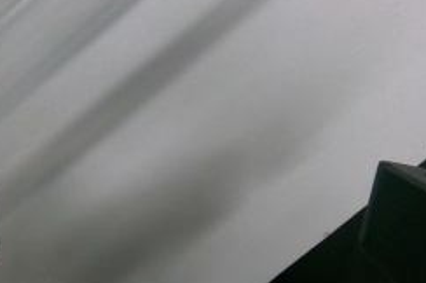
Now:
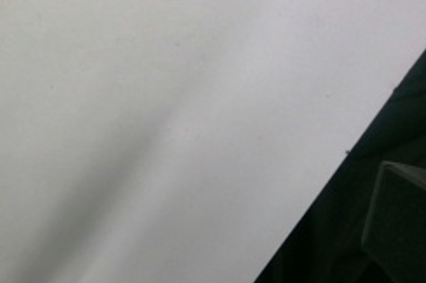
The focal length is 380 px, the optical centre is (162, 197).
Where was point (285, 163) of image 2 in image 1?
out of view
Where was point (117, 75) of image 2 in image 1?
out of view
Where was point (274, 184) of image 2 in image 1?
out of view
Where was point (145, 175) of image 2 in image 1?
out of view
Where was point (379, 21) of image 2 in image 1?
out of view
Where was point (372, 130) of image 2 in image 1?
out of view
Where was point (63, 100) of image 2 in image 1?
out of view
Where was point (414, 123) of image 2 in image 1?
out of view
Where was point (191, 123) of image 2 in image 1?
out of view
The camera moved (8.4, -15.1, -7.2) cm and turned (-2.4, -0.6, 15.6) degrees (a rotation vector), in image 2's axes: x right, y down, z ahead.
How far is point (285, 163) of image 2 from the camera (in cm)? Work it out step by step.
Match in image 1: out of view, so can't triangulate
Depth by eye ≈ 17.9 cm
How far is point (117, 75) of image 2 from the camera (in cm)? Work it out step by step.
Match in image 1: out of view, so can't triangulate
Depth by eye ≈ 14.8 cm
